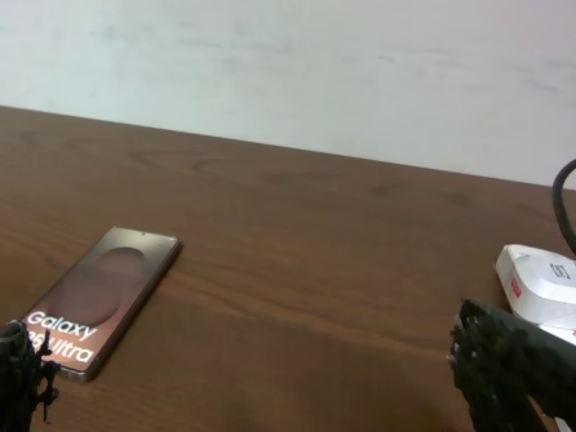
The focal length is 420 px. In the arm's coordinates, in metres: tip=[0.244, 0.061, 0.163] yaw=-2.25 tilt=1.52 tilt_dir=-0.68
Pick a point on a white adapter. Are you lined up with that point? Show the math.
White adapter: at (553, 295)
Where the gripper would land if lowered straight down: below the image
Gap right in the image ≈ 0.226 m
Gap up in the image ≈ 0.156 m
Image right, in the arm's axes = (cos(yaw), sin(yaw)) = (cos(-2.25), sin(-2.25)) = (-0.628, -0.778)
Image up, in the arm's axes = (-sin(yaw), cos(yaw)) = (0.778, -0.628)
Move = gap right · image right + gap up · image up = 0.226 · (-0.628, -0.778) + 0.156 · (0.778, -0.628) = (-0.021, -0.274) m
Target = tip + move = (0.244, 0.061) + (-0.021, -0.274) = (0.223, -0.213) m
Length of the move = √((-0.021)² + (-0.274)²) = 0.275 m
Lined up (within 0.02 m)? 0.275 ≥ 0.02, so no
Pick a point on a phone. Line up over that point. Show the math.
Phone: at (85, 310)
Where the gripper would land if lowered straight down: below the image
Gap right in the image ≈ -0.109 m
Gap up in the image ≈ 0.182 m
Image right, in the arm's axes = (cos(yaw), sin(yaw)) = (cos(-2.25), sin(-2.25)) = (-0.628, -0.778)
Image up, in the arm's axes = (-sin(yaw), cos(yaw)) = (0.778, -0.628)
Move = gap right · image right + gap up · image up = -0.109 · (-0.628, -0.778) + 0.182 · (0.778, -0.628) = (0.210, -0.029) m
Target = tip + move = (0.244, 0.061) + (0.210, -0.029) = (0.454, 0.032) m
Length of the move = √(0.210² + (-0.029)²) = 0.212 m
Lined up before the move (within 0.02 m)? 0.212 ≥ 0.02, so no
